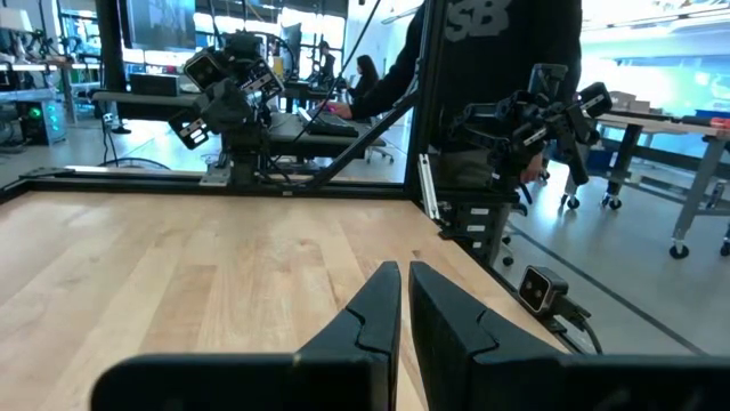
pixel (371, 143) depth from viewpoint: 0.8 meters
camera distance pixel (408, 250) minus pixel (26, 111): -3.6 meters
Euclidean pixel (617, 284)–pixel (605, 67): 3.2 meters
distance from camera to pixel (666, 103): 4.0 meters
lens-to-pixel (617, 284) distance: 2.5 meters
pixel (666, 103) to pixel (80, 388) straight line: 5.2 meters
